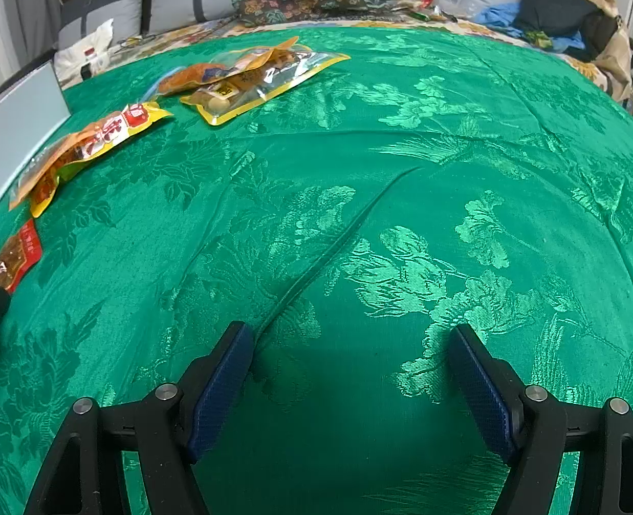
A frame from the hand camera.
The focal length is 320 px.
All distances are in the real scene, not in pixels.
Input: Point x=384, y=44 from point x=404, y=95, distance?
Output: 17.0 centimetres
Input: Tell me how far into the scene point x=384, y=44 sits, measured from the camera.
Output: 34.3 centimetres
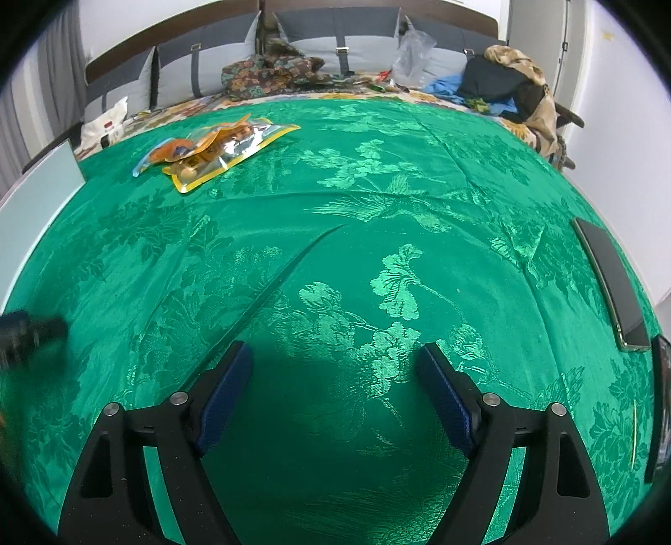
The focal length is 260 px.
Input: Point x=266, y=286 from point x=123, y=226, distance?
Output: 18.2 centimetres
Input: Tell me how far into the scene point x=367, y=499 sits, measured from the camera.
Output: 8.0 centimetres
